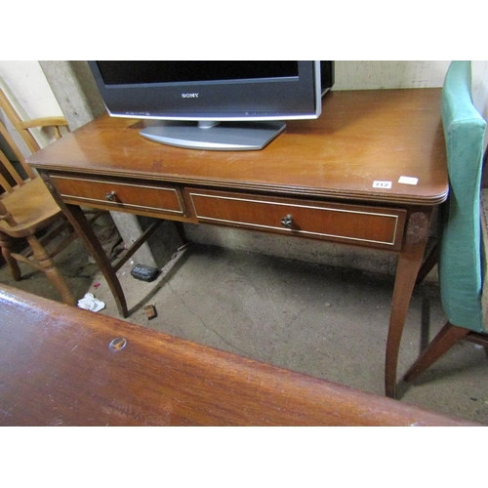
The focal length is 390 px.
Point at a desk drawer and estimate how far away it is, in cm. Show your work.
Location: (302, 218)
Edges: (188, 200), (401, 229)
Size in the image = √((401 - 188)² + (229 - 200)²) = 215 px
Physical size ≈ 50.5 cm
Depth = focal length · physical size / size in the image = 390 · 50.5 / 215 = 91.6 cm
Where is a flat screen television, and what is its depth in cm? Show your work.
Location: (213, 98)
Edges: (101, 96), (320, 100)
Size in the image = √((320 - 101)² + (100 - 96)²) = 219 px
Physical size ≈ 60.8 cm
Depth = focal length · physical size / size in the image = 390 · 60.8 / 219 = 108.3 cm
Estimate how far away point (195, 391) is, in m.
0.549
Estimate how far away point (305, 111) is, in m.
0.983
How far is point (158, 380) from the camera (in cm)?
56.5
